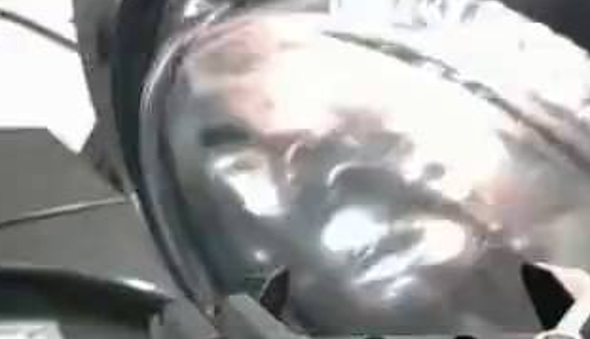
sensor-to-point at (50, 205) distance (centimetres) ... 58.8
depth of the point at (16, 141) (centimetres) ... 64.7
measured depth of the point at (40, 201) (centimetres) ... 58.8
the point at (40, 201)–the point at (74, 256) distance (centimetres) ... 7.2
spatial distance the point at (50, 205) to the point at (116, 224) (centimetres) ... 6.0
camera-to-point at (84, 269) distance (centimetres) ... 54.0
